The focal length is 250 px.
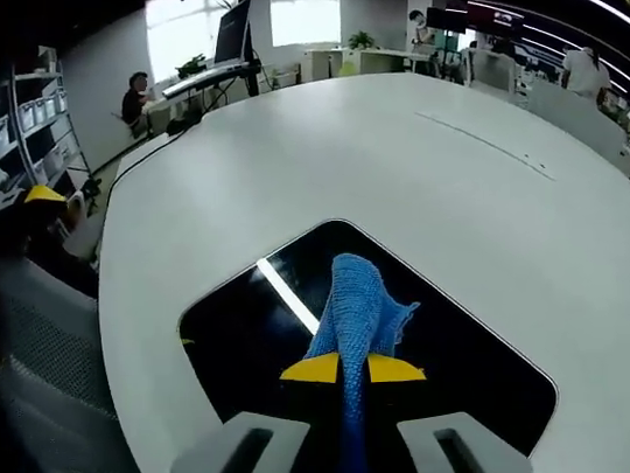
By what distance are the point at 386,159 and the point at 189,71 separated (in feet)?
8.93

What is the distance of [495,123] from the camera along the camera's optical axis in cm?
40.0

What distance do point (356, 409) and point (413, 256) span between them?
12.3 cm

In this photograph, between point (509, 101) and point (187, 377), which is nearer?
point (187, 377)

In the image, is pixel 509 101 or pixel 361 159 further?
pixel 509 101

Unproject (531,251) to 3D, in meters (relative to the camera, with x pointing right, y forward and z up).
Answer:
(0.192, 0.157, -0.012)

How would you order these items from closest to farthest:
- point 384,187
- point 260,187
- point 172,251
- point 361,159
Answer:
point 172,251 → point 384,187 → point 260,187 → point 361,159

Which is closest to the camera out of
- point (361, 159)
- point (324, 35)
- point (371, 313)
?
point (371, 313)

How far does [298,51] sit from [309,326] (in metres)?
5.24

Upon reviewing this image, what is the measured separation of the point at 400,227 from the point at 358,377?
0.453 ft

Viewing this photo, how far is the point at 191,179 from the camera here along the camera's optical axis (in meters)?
0.30

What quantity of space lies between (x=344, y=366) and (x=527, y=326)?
0.448 ft

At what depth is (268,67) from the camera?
3.79 meters

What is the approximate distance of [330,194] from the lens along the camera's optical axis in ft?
0.77

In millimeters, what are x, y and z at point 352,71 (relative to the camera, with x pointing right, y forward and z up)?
(502, 3079, 2488)

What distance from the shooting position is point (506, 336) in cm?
11.3

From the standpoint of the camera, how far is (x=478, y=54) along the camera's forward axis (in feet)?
3.80

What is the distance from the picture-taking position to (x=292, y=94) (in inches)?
23.60

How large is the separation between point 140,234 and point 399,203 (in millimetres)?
283

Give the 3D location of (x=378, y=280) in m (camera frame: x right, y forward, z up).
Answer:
(0.035, 0.130, -0.024)

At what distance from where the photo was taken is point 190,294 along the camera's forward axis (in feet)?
0.56

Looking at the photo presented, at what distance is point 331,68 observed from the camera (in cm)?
377.3

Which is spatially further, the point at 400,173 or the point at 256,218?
the point at 400,173
